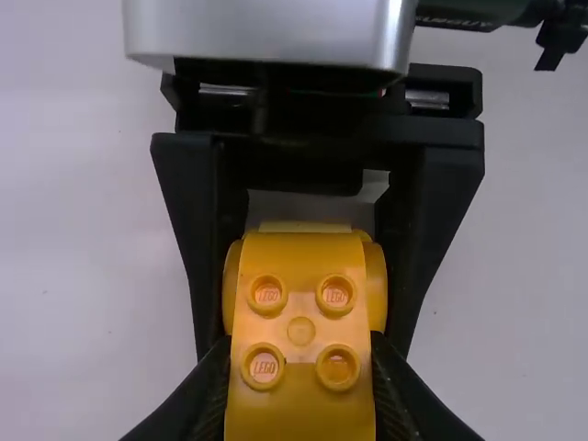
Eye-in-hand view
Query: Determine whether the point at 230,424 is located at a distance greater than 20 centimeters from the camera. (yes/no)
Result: no
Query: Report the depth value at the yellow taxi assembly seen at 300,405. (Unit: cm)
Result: 7.7 centimeters
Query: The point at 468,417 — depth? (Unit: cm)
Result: 12.5 centimeters
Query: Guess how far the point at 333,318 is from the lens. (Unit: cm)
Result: 8.5 centimeters
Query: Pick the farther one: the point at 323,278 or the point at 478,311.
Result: the point at 478,311
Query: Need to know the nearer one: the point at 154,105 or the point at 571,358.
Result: the point at 571,358
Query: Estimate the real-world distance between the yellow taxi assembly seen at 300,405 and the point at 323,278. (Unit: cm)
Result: 2.8 centimeters
